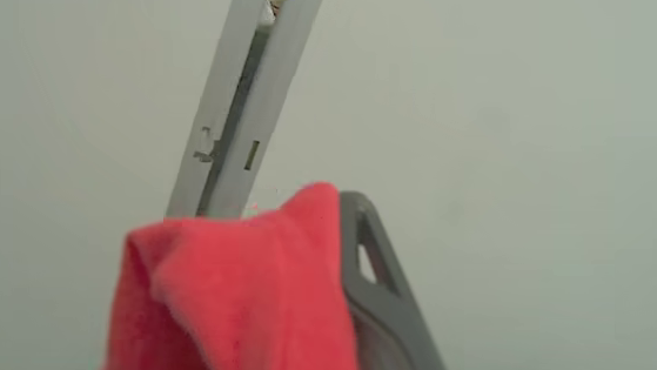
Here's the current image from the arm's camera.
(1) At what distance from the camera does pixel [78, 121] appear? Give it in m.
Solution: 0.550 m.
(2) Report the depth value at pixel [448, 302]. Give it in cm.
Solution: 83.9 cm.
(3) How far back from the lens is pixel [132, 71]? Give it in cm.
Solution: 54.9 cm.
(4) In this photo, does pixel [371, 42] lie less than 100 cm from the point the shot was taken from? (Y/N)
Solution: Y.
